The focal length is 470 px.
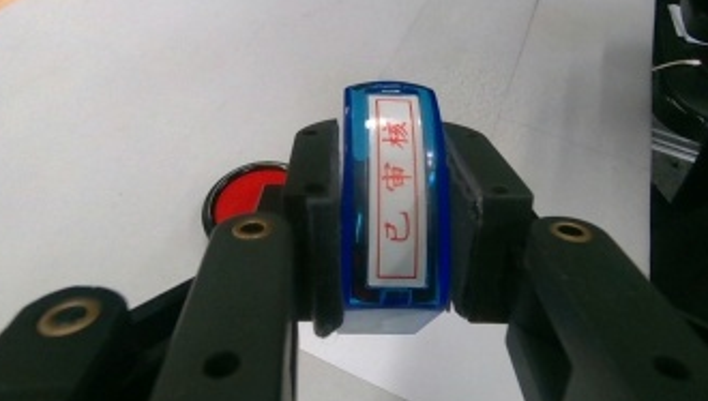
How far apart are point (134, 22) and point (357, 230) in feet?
1.173

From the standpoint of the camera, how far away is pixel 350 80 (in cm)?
34.8

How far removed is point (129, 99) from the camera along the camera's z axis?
31.8cm

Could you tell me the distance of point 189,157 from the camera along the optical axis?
0.291 metres

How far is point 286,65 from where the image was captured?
1.158 feet

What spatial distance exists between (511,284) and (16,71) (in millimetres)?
375

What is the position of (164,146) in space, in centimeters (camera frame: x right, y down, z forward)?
(-12.0, -3.4, 29.5)

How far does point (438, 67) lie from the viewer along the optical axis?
366 mm

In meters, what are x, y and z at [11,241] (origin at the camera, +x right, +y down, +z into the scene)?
(-0.183, 0.022, 0.246)

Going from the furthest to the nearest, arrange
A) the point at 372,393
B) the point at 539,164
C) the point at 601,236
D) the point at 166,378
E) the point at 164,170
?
1. the point at 539,164
2. the point at 164,170
3. the point at 372,393
4. the point at 601,236
5. the point at 166,378

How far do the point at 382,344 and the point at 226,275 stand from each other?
0.173m

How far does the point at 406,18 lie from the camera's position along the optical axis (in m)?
0.404

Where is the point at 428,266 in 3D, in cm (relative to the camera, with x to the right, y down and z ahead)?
(1.6, 1.4, 9.9)

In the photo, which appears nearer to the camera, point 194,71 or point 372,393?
point 372,393

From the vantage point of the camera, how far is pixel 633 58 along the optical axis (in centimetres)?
39.5

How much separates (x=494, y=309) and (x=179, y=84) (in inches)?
11.83

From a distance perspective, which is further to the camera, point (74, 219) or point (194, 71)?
point (194, 71)

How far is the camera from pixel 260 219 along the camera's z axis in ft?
0.270

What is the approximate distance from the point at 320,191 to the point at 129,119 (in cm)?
26.7

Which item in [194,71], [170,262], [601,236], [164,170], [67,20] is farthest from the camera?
[67,20]

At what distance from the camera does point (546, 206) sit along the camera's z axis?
28.9 centimetres

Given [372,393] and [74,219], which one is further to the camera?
[74,219]

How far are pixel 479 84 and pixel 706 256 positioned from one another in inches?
7.47
